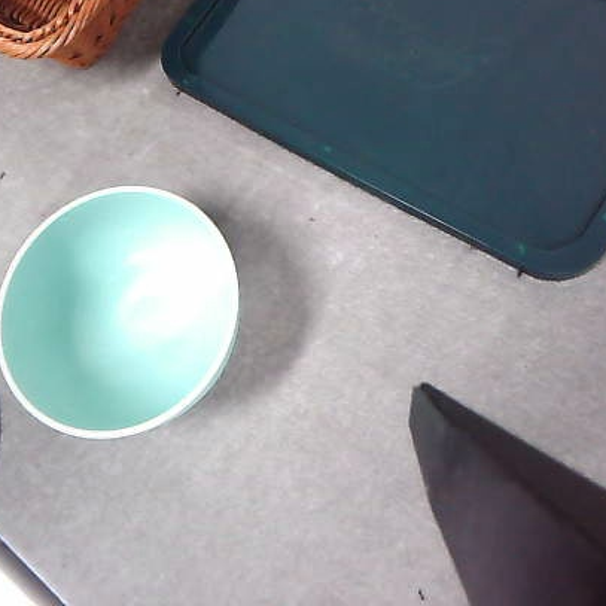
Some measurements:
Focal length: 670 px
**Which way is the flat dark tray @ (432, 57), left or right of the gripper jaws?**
Right

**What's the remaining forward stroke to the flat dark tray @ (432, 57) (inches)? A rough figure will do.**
Approx. 11 inches

